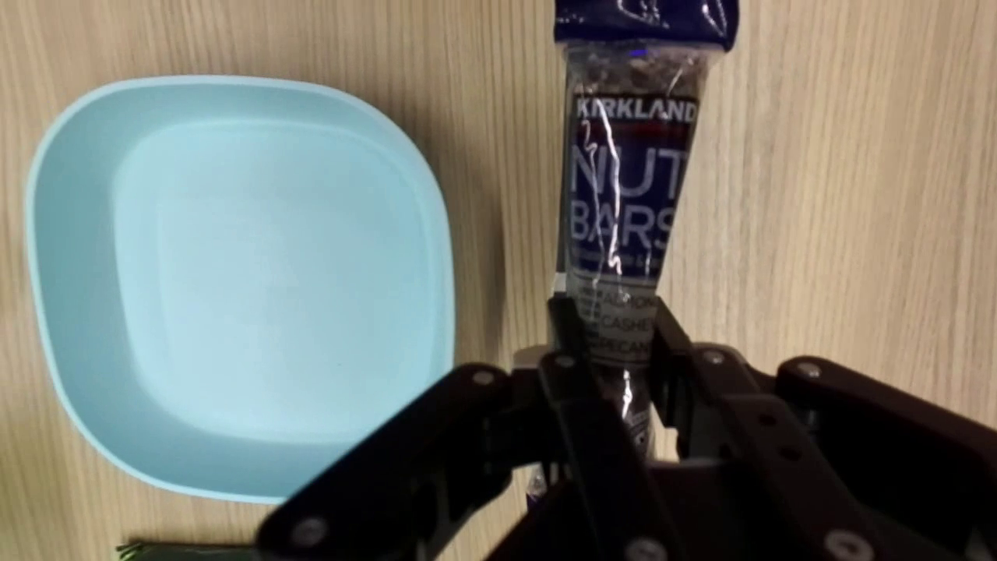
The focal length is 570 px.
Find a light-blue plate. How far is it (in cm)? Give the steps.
Position in the image: (272, 273)
Opposite edges: (234, 77), (248, 501)
Apparent span = sqrt((248 - 234)^2 + (501 - 77)^2) = 424 px
Real span: about 19.0 cm
Depth = focal length * real span / apparent span = 570 * 19.0 / 424 = 25.5 cm
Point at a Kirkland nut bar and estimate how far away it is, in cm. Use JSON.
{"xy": [630, 176], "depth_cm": 13.5}
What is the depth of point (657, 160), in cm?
13.3
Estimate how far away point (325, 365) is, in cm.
27.9
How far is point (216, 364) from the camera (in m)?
0.283
